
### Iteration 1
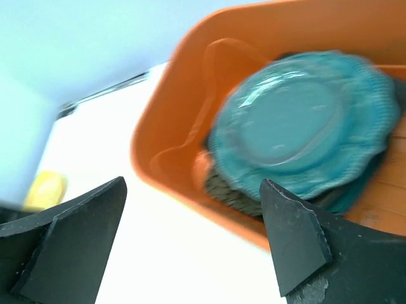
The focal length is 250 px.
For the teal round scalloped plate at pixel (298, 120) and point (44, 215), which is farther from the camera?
the teal round scalloped plate at pixel (298, 120)
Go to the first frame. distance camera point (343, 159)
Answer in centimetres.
24.5 centimetres
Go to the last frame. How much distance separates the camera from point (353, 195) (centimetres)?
24.7 centimetres

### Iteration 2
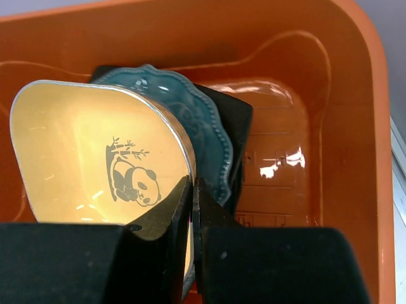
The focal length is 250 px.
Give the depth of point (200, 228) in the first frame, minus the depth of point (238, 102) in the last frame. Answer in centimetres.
21.4 centimetres
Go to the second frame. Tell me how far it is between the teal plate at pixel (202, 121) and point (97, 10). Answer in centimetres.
12.1 centimetres
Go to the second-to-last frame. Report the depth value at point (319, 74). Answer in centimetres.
30.7 centimetres
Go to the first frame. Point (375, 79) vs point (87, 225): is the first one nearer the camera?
no
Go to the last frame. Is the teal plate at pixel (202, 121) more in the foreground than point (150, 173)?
no
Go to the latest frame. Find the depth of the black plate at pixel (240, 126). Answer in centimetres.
21.0 centimetres
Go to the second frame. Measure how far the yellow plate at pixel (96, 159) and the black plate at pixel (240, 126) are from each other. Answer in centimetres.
12.2 centimetres
